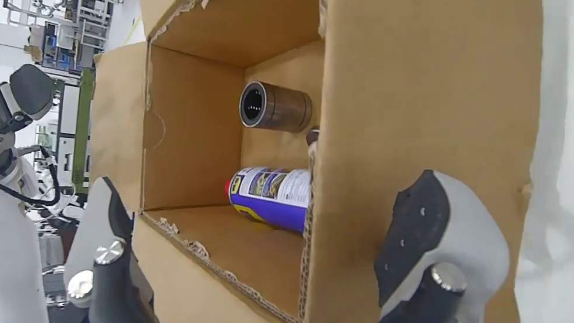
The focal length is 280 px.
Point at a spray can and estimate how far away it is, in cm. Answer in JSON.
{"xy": [274, 197], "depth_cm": 28.5}
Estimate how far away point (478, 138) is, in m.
0.126
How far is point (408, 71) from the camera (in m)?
0.120
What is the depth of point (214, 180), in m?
0.428
